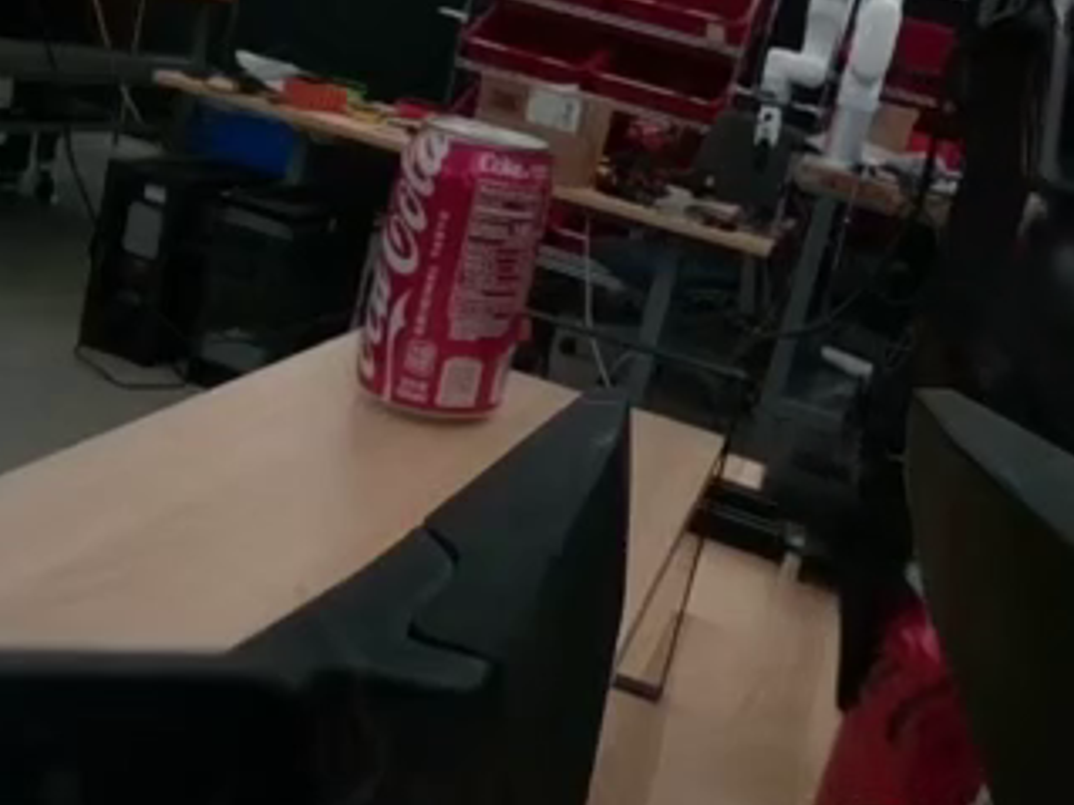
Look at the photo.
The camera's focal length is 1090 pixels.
Query: Would you mind estimating how wide the red can seen at (473,190) is? Use cm. Digits only.
Result: 6.6
Query: What depth does the camera see the red can seen at (473,190) at? Use cm. Digits only.
Result: 45.4
Query: What's the real length of the red can seen at (473,190), longest dimension? Use cm. Digits only.
Result: 12.4
